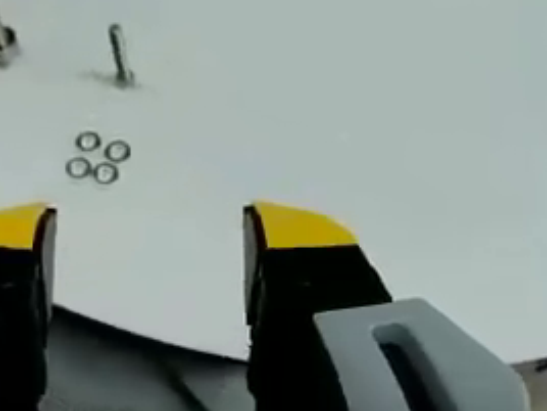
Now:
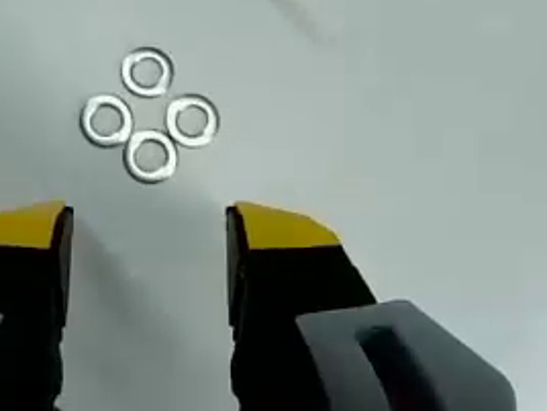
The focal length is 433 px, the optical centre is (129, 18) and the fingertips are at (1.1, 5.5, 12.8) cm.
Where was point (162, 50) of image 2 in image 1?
[92, 130]
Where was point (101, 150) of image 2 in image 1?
[79, 179]
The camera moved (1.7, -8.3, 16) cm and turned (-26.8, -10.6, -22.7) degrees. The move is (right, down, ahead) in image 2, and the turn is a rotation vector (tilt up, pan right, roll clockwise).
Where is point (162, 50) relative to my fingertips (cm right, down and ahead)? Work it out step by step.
Same point in image 1: (92, 130)
Lens distortion: small
Without the rotation = (92, 130) rotated by (26.8, 10.6, 22.7) degrees = (172, -79)
Parallax in y = -79 − 50 = -129 px
Pixels from centre = -79 − 18 = -97 px
Depth = (focal length × move down − pixels from centre × move ahead) / parallax = (433 × (-8.3) − (-97) × 16) / (-129) = (-3593.9 − (-1552)) / (-129) = -2041.9 / (-129) = 15.8 cm
Right of the camera = (x − centre x) × depth / focal length = (162 − 129) × 15.8 / 433 = 1.2 cm
Down from the camera = (y − centre y) × depth / focal length = (50 − 18) × 15.8 / 433 = 1.2 cm
From the fingertips = (right, down, depth) − fingertips = (1.2, 1.2, 15.8) − (1.1, 5.5, 12.8) = (0.1, -4.3, 3.0) cm
Between the fingers? no
